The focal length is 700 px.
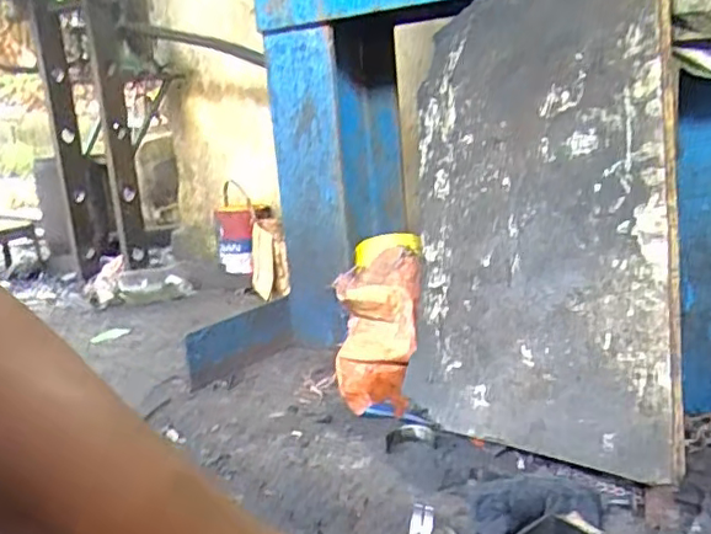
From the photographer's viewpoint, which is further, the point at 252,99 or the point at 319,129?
the point at 252,99

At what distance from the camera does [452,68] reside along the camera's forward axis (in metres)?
1.111

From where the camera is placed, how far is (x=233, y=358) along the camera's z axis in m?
1.359

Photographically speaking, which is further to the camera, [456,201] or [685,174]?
[456,201]

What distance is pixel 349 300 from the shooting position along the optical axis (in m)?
1.248

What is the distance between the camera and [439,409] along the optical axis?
1.071m

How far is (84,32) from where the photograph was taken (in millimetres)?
1840

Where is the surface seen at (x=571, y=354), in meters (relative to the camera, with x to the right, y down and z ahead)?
(0.269, 0.110, 0.866)

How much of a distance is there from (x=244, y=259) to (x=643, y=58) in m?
1.386

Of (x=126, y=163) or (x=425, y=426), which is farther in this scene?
(x=126, y=163)

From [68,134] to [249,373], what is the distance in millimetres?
1050

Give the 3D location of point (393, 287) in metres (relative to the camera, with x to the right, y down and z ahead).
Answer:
(0.068, 0.037, 1.256)

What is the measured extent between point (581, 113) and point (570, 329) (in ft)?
0.887

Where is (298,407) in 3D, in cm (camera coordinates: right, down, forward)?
(-9.7, 23.9, 118.0)

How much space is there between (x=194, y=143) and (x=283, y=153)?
0.880m

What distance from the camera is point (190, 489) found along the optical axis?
0.222m

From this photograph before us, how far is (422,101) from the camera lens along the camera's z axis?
3.855 ft

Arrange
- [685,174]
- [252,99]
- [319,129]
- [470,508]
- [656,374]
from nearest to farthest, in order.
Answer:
[656,374], [470,508], [685,174], [319,129], [252,99]

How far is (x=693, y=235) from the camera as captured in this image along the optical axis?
98.7 cm

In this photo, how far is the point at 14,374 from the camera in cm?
24.9

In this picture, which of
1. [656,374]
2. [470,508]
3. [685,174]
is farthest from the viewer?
[685,174]

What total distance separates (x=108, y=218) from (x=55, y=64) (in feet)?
1.450

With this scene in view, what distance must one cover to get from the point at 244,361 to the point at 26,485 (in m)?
1.133
